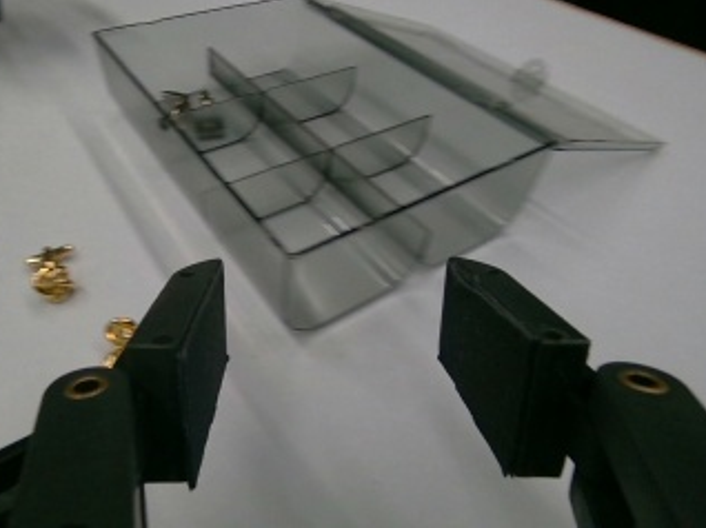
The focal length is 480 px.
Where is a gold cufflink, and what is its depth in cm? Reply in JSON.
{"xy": [52, 282], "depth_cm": 17.7}
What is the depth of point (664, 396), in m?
0.061
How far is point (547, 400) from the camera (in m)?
0.072
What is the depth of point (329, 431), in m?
0.149
